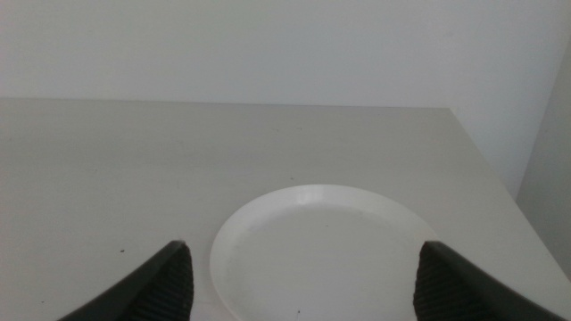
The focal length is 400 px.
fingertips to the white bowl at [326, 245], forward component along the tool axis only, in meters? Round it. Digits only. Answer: 0.20
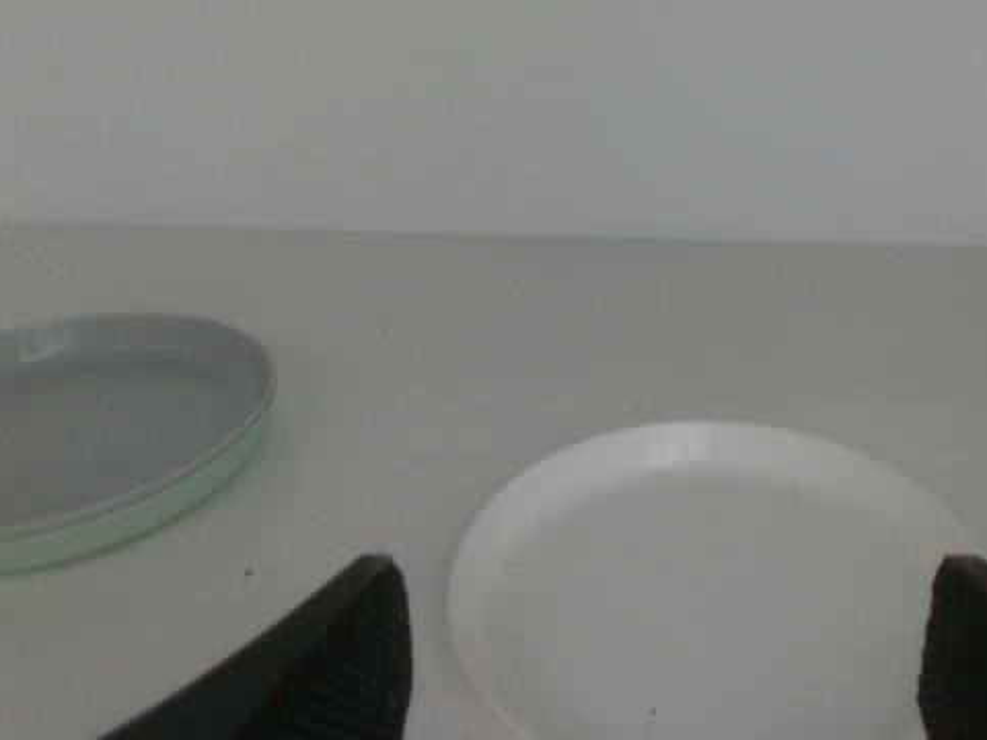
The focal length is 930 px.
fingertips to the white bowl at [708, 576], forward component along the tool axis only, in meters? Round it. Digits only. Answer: 0.20
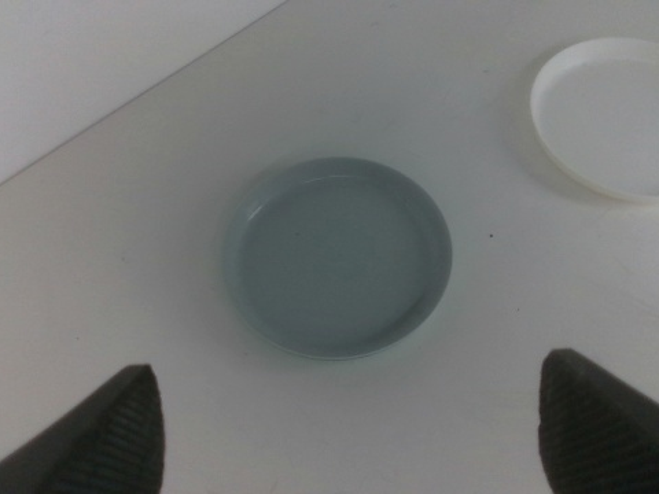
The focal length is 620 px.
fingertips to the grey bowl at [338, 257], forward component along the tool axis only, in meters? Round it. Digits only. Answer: 0.39
